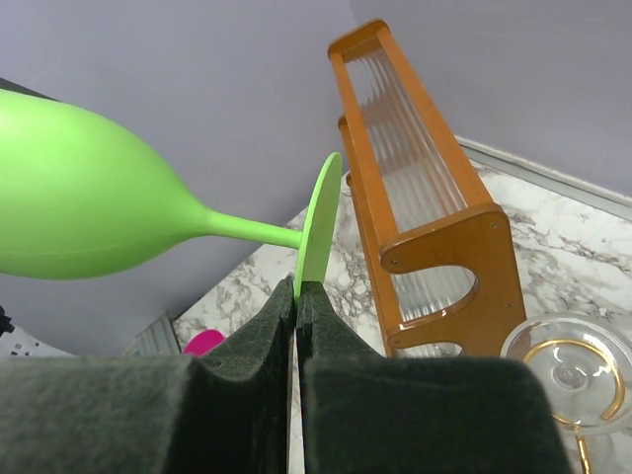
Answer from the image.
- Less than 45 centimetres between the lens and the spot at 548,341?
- yes
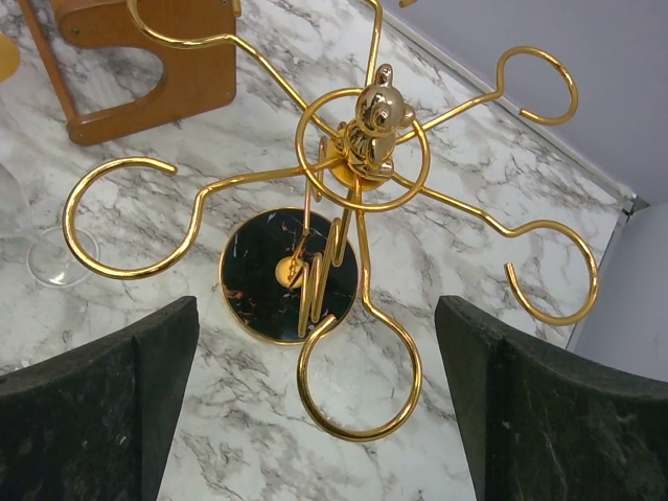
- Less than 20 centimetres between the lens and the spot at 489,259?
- no
